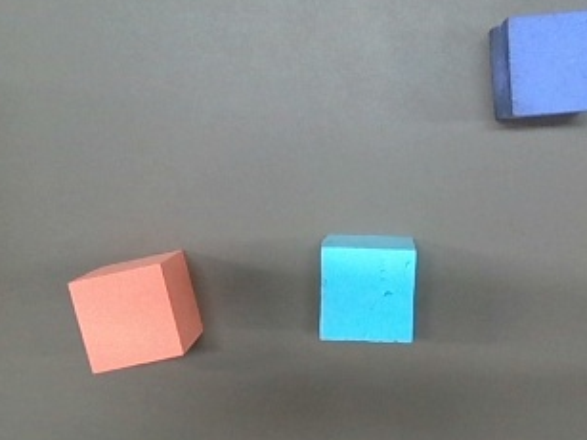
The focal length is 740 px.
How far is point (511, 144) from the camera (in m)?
0.506
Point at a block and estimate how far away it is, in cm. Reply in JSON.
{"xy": [138, 316], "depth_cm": 45.6}
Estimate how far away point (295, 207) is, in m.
0.510
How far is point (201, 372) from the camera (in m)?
0.527
